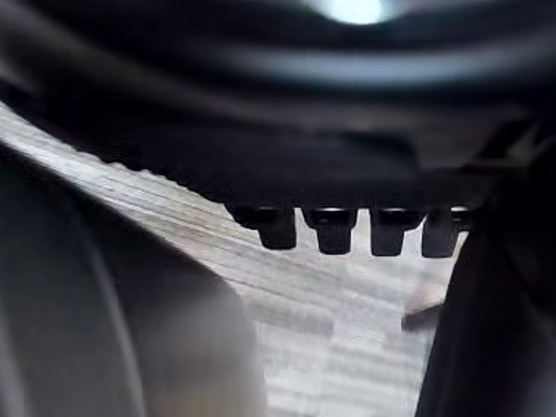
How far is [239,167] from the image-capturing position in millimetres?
70

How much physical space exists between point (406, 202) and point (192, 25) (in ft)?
0.136

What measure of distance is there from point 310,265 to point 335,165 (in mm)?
534

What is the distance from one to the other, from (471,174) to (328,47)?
0.091 feet

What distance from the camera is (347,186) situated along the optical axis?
7.0 centimetres

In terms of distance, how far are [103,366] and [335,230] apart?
0.084 meters

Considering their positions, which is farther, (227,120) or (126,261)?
(126,261)

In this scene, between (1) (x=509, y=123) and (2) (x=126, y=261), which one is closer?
(1) (x=509, y=123)

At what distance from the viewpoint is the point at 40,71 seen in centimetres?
5.8

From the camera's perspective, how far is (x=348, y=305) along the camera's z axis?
568 millimetres

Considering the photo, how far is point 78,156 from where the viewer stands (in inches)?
22.30

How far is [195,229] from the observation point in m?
0.564

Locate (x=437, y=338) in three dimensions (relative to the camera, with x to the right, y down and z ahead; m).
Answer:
(0.023, 0.019, 0.059)

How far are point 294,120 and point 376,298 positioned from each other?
1.827 feet

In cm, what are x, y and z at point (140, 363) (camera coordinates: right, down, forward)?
(-1.8, 2.1, 6.1)

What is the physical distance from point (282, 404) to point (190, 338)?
48.7 centimetres

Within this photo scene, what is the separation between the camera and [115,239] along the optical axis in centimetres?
9.9

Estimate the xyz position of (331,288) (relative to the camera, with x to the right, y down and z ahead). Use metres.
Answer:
(0.068, 0.104, 0.571)

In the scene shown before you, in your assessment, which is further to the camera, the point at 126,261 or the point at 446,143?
the point at 126,261

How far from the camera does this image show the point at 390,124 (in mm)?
52

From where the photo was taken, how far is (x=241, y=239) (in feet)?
1.868
